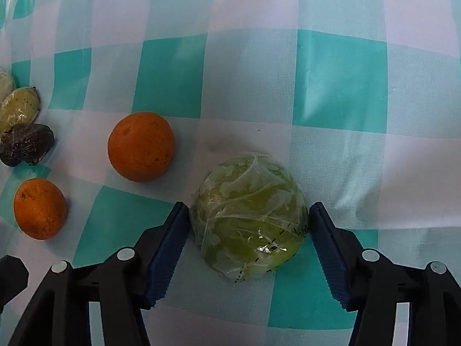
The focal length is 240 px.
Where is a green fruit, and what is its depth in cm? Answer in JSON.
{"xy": [247, 212], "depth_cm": 9.6}
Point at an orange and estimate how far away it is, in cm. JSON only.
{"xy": [141, 145], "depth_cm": 11.8}
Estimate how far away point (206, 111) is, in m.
0.15
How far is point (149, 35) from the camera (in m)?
0.15
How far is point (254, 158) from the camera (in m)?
0.11
